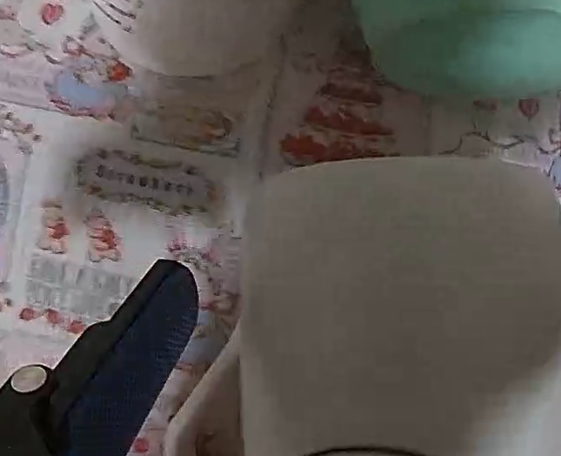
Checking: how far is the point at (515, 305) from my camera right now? 9.1 centimetres
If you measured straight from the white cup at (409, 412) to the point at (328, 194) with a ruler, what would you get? 4.2 centimetres
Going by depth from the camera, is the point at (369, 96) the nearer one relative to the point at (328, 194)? no
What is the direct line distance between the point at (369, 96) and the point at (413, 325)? 10.1 centimetres
